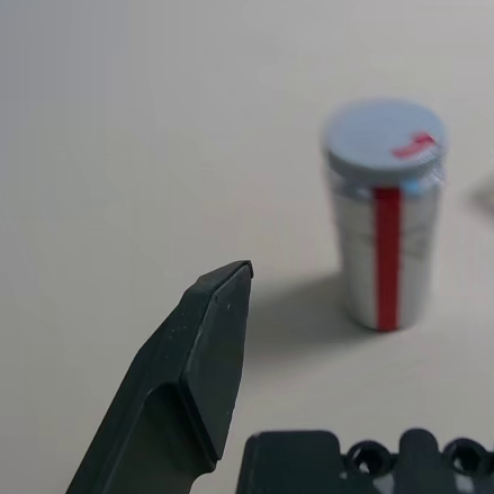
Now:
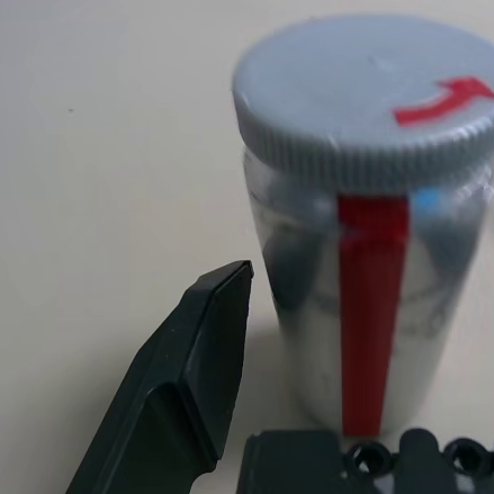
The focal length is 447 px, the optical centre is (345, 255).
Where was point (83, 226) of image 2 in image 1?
[191, 223]
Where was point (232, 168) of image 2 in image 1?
[283, 178]
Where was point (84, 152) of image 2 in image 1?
[178, 173]
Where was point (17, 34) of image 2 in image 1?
[105, 88]
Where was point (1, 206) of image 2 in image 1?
[134, 213]
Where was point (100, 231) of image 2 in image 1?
[203, 225]
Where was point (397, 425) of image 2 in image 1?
[407, 324]
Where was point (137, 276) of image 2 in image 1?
[234, 251]
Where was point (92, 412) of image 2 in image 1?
hidden
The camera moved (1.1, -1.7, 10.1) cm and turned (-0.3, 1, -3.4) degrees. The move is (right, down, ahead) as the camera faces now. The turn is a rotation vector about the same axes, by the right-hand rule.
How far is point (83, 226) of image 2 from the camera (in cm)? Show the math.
In image 1: (191, 223)
Lens distortion: small
Corrected for the turn = (191, 223) rotated by (0.3, -1, 3.4) degrees = (184, 211)
Disparity in x = 184 - 83 = 101 px
Pixels from centre = 184 - 345 = -161 px
Depth = (focal length × move right - pixels from centre × move ahead) / disparity = (447 × 1.1 - (-161) × 10.1) / 101 = (491.7 - (-1626.1)) / 101 = 2117.8 / 101 = 21.0 cm
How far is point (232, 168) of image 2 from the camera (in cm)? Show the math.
In image 1: (283, 178)
Lens distortion: small
Corrected for the turn = (283, 178) rotated by (0.3, -1, 3.4) degrees = (280, 172)
Disparity in x = 280 - 232 = 48 px
Pixels from centre = 280 - 345 = -65 px
Depth = (focal length × move right - pixels from centre × move ahead) / disparity = (447 × 1.1 - (-65) × 10.1) / 48 = (491.7 - (-656.5)) / 48 = 1148.2 / 48 = 23.9 cm
